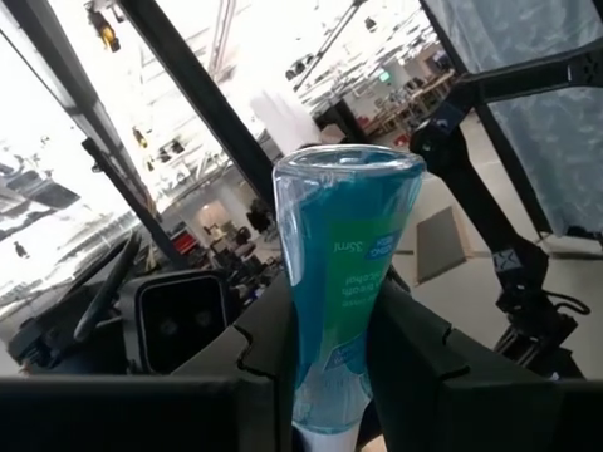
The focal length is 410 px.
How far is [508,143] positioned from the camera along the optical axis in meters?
2.236

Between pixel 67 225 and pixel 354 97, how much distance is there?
3240 millimetres

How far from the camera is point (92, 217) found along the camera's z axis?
394.2 centimetres

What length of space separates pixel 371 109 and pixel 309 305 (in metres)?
4.626

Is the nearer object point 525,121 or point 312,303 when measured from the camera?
point 312,303

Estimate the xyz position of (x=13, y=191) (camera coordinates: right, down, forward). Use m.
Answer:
(-2.522, -0.303, 3.479)

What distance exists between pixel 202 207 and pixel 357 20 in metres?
2.556

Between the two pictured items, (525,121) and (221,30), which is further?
(221,30)

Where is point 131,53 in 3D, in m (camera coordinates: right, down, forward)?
(-1.387, -1.406, 3.277)

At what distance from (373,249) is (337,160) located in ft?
0.069

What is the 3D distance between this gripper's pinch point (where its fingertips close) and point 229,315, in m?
0.118

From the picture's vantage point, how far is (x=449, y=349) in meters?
0.067

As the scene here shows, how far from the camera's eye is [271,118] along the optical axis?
13.862 ft

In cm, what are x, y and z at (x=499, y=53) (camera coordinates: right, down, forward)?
(89.7, -78.5, 185.9)

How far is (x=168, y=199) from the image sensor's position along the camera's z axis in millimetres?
4114

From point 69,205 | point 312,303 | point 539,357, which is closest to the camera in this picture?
point 312,303

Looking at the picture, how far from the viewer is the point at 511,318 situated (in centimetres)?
68.3

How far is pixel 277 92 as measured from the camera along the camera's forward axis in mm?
4227

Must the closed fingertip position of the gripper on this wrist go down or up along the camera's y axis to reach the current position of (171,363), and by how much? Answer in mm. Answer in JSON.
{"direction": "down", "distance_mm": 49}

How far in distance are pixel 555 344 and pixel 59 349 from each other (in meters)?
0.696

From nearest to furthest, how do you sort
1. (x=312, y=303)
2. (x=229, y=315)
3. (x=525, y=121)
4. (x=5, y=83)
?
(x=312, y=303) < (x=229, y=315) < (x=525, y=121) < (x=5, y=83)

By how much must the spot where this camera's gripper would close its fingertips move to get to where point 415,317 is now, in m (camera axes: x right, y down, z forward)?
(0.014, -0.002, -0.029)

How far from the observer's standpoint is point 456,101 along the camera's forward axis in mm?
583

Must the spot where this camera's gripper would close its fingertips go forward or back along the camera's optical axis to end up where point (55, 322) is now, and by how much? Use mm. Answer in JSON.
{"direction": "forward", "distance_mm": 122}

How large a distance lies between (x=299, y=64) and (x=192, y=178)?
1.655 metres

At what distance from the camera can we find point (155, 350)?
0.203 meters

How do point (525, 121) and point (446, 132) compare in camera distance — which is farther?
point (525, 121)
